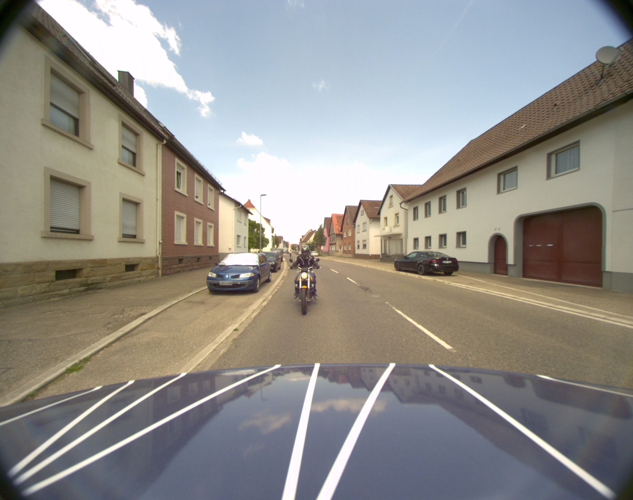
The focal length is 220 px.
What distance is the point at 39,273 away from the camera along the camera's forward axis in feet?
18.8

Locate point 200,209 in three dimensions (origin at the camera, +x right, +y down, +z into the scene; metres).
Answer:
(-8.33, -3.05, 15.84)

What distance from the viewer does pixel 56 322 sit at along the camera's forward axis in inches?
186

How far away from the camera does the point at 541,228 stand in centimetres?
984

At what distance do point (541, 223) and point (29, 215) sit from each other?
57.7 feet

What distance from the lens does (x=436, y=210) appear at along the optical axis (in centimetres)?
1695

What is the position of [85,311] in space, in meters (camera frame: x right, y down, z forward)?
(-5.73, 1.46, 5.49)

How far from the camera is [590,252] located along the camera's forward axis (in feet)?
26.6

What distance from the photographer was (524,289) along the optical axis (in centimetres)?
841

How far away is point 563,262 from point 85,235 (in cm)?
1740

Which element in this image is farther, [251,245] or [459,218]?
[251,245]

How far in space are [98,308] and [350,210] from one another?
4148 centimetres

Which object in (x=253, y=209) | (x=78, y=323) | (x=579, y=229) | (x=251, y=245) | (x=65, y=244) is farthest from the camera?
(x=253, y=209)

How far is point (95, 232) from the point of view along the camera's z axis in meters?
7.39

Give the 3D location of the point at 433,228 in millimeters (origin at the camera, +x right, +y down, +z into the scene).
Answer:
(9068, -1864, 17456)

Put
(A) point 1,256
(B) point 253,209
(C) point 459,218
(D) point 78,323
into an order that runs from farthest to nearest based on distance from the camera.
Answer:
(B) point 253,209
(C) point 459,218
(A) point 1,256
(D) point 78,323

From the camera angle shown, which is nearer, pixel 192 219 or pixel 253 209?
pixel 192 219

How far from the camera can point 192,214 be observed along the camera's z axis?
14.5 meters

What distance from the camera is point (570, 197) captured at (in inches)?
331

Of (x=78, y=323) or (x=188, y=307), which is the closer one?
(x=78, y=323)

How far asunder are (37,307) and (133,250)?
380 centimetres

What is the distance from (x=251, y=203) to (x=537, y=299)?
204 feet

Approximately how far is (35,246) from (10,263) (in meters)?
0.64
